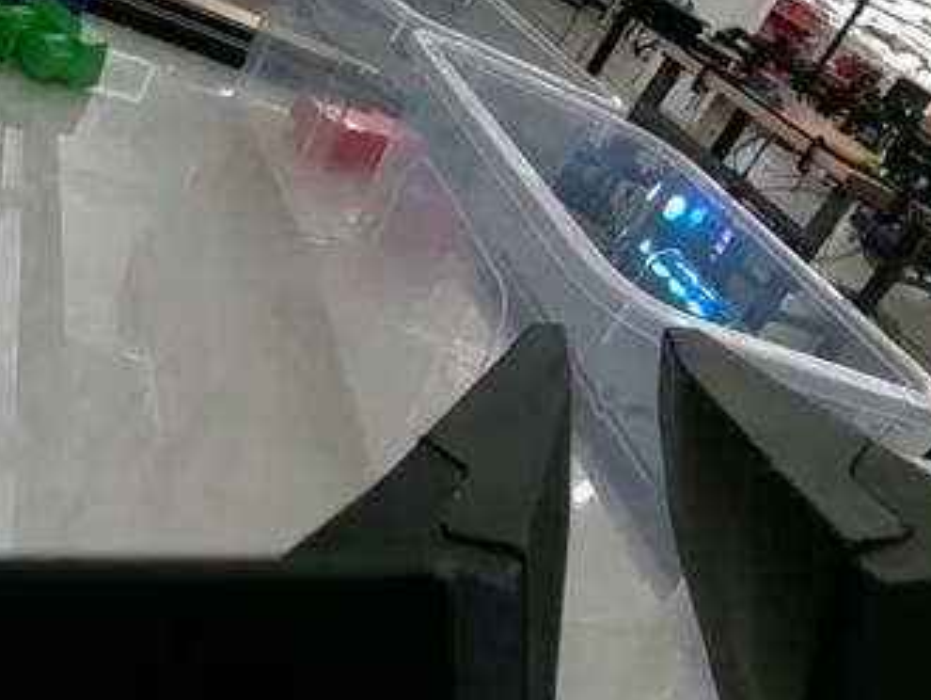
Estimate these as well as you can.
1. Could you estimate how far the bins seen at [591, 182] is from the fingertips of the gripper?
approx. 43.9 cm
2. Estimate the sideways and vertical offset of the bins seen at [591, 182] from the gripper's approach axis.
right: 3.4 cm, down: 11.3 cm
